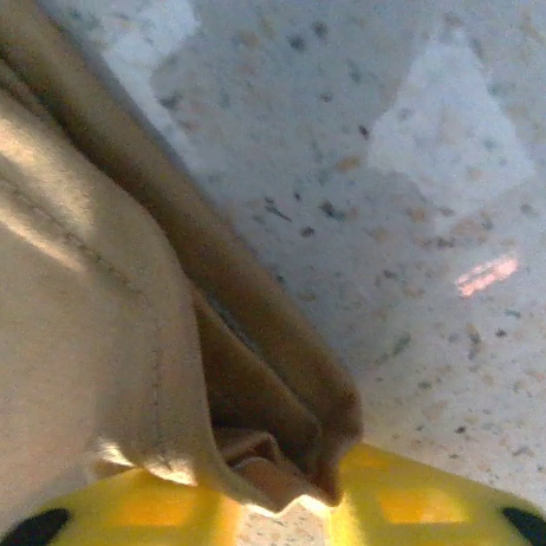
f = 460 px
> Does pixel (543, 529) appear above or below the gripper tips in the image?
below
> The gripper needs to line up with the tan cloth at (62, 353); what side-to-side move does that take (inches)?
left 1.5in
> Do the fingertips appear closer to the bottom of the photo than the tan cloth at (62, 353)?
yes
